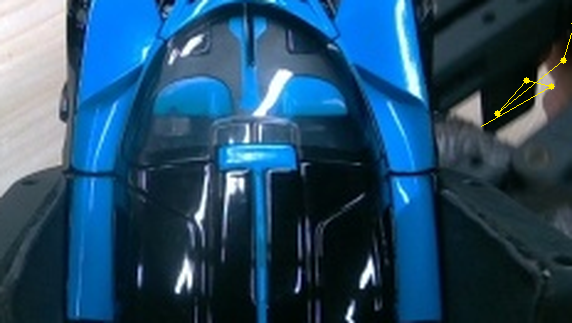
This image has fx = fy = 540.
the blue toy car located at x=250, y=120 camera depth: 80 mm
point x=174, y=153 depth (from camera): 77 mm
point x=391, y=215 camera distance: 83 mm
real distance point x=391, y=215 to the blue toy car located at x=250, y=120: 25 mm
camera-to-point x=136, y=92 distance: 80 mm
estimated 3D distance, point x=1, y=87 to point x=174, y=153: 169 mm
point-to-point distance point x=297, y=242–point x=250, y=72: 27 mm
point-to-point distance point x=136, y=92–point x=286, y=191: 28 mm
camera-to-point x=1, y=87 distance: 208 mm
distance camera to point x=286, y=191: 77 mm
